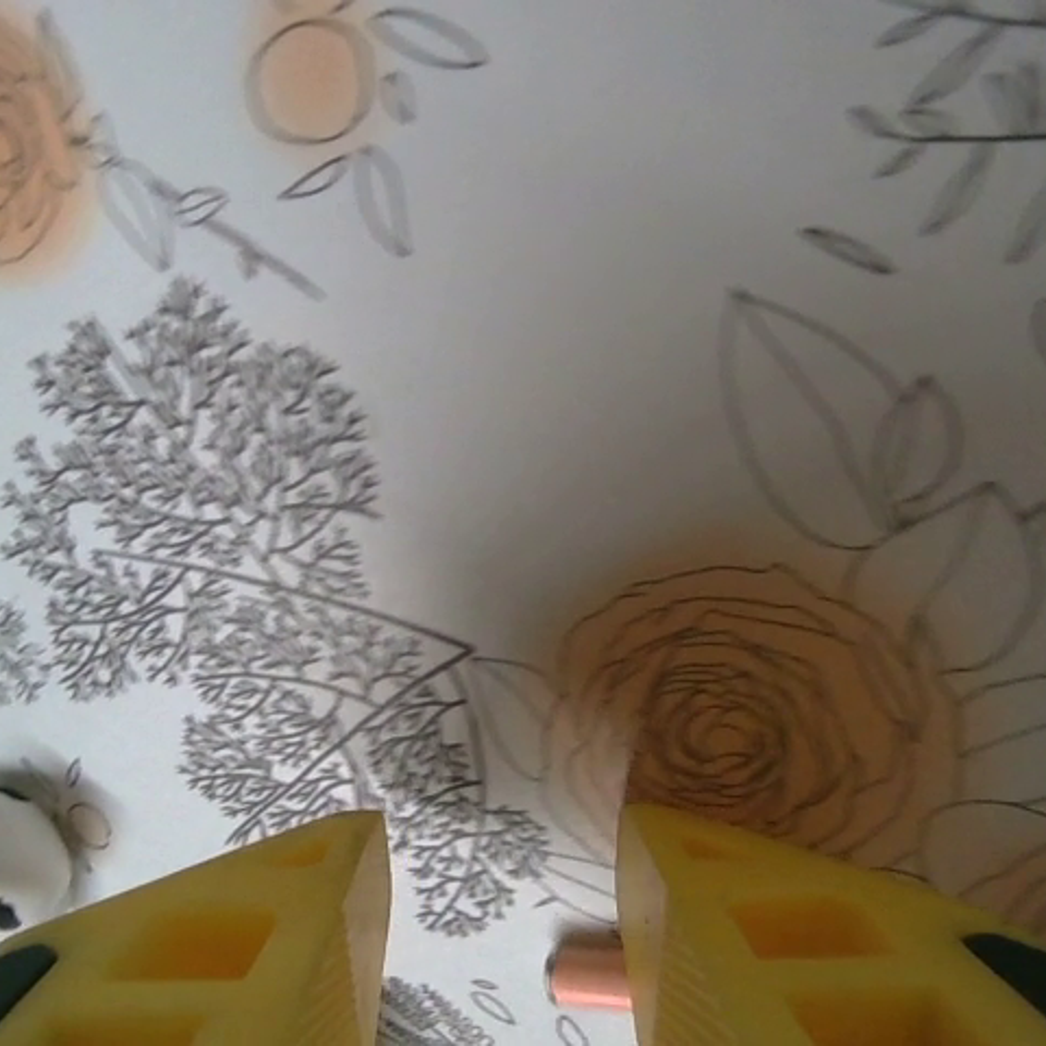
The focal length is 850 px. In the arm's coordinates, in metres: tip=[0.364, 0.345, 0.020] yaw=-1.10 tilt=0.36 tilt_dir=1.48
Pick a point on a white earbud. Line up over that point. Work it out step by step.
White earbud: at (9, 877)
Spot straight below the gripper: (516, 818)
Error right in the picture ≈ -0.067 m
Error up in the picture ≈ -0.015 m
Picture right, in the arm's axes = (cos(yaw), sin(yaw)) = (cos(-1.10), sin(-1.10)) = (0.454, -0.891)
Picture up, in the arm's axes = (-sin(yaw), cos(yaw)) = (0.891, 0.454)
Move = error right × picture right + error up × picture up = -0.067 × (0.454, -0.891) + (-0.015) × (0.891, 0.454) = (-0.044, 0.053) m
Goal = tip + move = (0.364, 0.345) + (-0.044, 0.053) = (0.320, 0.398) m
Length of the move = √((-0.044)² + 0.053²) = 0.069 m
Lined up already (within 0.02 m)? 0.069 ≥ 0.02, so no
